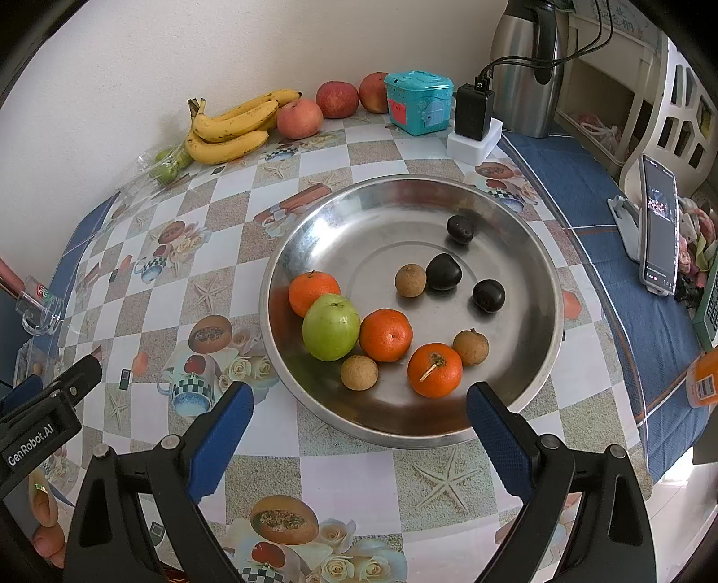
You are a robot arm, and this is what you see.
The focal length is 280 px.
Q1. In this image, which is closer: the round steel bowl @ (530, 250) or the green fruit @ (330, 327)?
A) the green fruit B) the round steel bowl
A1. A

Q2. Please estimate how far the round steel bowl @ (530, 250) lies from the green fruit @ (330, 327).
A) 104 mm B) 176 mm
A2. B

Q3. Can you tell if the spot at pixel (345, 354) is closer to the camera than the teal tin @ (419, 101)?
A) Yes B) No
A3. A

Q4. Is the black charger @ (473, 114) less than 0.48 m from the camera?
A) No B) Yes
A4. B

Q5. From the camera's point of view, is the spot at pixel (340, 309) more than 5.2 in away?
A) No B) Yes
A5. B

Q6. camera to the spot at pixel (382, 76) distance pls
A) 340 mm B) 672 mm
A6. A

